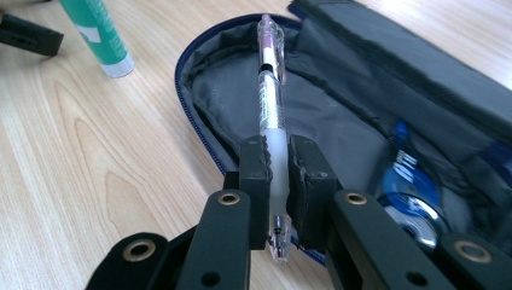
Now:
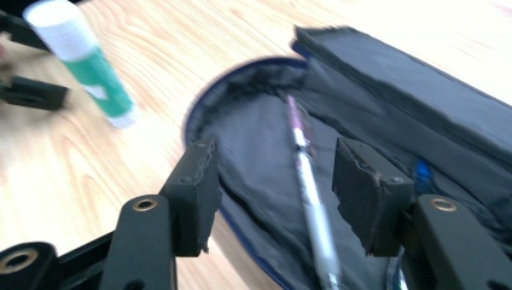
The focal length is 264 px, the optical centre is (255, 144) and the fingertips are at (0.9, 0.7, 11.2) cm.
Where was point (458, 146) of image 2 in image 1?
[434, 105]
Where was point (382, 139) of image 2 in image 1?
[366, 100]
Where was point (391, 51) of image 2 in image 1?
[385, 21]
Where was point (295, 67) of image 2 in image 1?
[289, 27]
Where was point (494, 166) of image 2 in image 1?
[464, 123]
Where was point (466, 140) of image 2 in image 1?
[442, 98]
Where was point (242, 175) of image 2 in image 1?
[229, 123]
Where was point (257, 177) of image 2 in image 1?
[243, 125]
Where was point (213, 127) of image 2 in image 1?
[204, 78]
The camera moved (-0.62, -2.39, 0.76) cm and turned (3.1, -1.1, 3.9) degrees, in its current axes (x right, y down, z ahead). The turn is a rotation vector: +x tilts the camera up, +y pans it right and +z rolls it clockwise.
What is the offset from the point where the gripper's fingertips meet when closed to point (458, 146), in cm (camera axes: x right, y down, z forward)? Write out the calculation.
Match in image 1: (434, 105)
Lens distortion: small
With the camera's turn undone = (434, 105) rotated by (-3.1, 1.1, -3.9) degrees = (437, 107)
Shift in y = 107 - 146 = -39 px
Pixels from centre = 107 - 144 = -37 px
Depth = (focal length · move down - pixels from centre · move ahead) / shift = (264 · (-2.39) - (-37) · 0.76) / (-39) = (-630.96 - (-28.12)) / (-39) = -602.84 / (-39) = 15.5 cm
Right of the camera ≈ 12.1 cm
Down from the camera ≈ 0.1 cm
Offset = (right, down, depth) - fingertips = (12.1, 0.1, 15.5) - (0.9, 0.7, 11.2) = (11.2, -0.6, 4.3) cm
If I closed now, would that point be between the fingertips? no
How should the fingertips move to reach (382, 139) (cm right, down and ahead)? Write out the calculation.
Match in image 1: (366, 100)
Lens distortion: small
With the camera's turn undone = (366, 100) rotated by (-3.1, 1.1, -3.9) degrees = (368, 107)
Shift in y = 107 - 139 = -32 px
Pixels from centre = 107 - 144 = -37 px
Depth = (focal length · move down - pixels from centre · move ahead) / shift = (264 · (-2.39) - (-37) · 0.76) / (-32) = (-630.96 - (-28.12)) / (-32) = -602.84 / (-32) = 18.8 cm
Right of the camera = (x - centre x) · depth / focal length = (382 - 255) · 18.8 / 264 = 9.0 cm
Down from the camera = (y - centre y) · depth / focal length = (139 - 144) · 18.8 / 264 = -0.4 cm
Offset = (right, down, depth) - fingertips = (9.0, -0.4, 18.8) - (0.9, 0.7, 11.2) = (8.1, -1.1, 7.6) cm
If I closed now, would that point be between the fingertips? no
